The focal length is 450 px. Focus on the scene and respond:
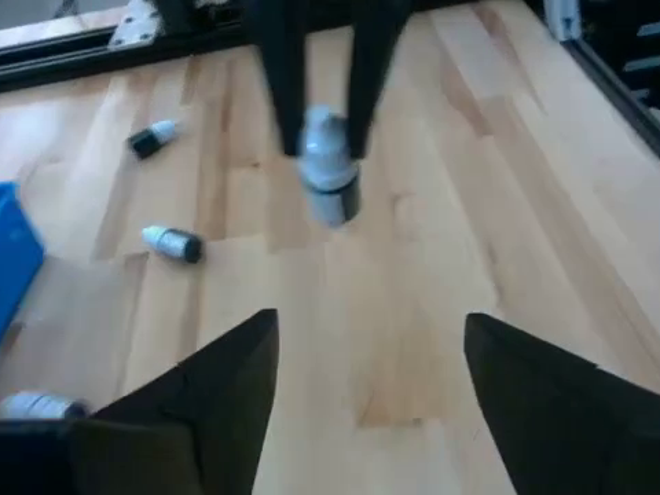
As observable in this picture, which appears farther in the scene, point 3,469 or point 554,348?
point 554,348

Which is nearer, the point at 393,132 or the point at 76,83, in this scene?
the point at 393,132

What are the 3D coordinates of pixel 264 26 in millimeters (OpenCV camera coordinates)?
(-17, -56, 113)

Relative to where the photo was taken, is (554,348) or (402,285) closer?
(554,348)

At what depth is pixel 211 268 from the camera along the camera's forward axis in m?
0.299

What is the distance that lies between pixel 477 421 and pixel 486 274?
8.8 cm

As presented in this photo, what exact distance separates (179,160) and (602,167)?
0.325 m

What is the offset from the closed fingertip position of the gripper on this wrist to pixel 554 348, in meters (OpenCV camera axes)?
(0.032, -0.001, -0.025)

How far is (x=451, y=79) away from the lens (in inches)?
15.49

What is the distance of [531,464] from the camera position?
7.7 centimetres

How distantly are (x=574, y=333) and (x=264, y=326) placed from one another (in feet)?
0.661

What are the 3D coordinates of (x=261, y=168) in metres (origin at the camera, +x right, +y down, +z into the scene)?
(-0.054, -0.063, 0.356)

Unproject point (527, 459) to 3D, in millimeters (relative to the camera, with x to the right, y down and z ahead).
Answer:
(35, 38, 79)

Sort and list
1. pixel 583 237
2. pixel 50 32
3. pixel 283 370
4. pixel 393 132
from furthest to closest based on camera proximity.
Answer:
pixel 50 32 > pixel 393 132 > pixel 583 237 > pixel 283 370

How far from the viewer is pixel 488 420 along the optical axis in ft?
0.306

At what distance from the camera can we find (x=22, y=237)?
302mm

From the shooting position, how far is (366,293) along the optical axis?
269 mm

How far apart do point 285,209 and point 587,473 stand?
27.6cm

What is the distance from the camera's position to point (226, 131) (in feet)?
1.293

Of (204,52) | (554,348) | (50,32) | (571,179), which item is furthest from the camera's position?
(50,32)

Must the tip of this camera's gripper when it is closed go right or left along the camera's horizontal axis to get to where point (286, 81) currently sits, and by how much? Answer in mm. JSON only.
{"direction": "left", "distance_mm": 22}

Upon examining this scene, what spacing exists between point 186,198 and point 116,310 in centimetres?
10.1

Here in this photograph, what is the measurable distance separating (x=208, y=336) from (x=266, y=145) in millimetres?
176

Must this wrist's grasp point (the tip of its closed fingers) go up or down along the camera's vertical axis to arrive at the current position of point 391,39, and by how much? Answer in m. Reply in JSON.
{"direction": "up", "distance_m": 0.072}

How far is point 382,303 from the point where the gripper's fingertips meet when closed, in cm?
15.6

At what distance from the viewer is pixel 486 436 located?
0.687 feet

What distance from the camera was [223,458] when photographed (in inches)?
2.74
